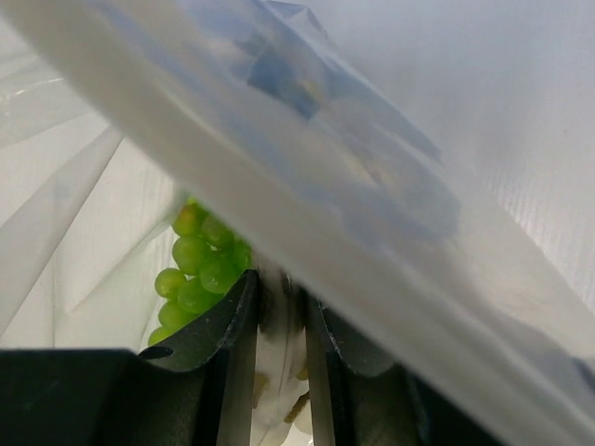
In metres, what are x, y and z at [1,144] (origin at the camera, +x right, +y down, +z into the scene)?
(-0.211, -0.056, 0.268)

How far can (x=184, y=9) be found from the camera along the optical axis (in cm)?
23.9

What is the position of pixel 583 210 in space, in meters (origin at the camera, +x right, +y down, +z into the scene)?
(0.148, -0.006, 0.199)

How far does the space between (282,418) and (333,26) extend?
0.201 m

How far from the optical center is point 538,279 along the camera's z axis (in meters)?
0.207

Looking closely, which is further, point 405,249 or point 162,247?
point 162,247

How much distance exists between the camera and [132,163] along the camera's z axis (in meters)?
0.248

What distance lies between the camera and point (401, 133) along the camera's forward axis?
0.219 metres

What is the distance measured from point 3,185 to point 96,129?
87mm

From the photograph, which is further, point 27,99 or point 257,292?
point 27,99

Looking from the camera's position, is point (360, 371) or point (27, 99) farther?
point (27, 99)

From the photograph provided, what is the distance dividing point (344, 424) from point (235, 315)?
44 millimetres

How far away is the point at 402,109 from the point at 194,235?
0.453ft

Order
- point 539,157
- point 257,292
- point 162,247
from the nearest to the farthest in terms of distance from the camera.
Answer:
point 257,292
point 539,157
point 162,247

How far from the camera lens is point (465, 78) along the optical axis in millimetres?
206

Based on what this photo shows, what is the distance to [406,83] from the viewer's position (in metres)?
0.212

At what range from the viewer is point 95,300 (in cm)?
26.4

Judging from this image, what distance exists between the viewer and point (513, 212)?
0.206 meters

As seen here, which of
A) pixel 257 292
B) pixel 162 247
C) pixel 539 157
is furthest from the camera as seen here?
pixel 162 247

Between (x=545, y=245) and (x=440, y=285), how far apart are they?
0.060 metres

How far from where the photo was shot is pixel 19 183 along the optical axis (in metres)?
0.267

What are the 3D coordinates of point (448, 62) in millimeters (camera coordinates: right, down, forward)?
(81, -86, 207)

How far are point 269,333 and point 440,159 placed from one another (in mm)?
142
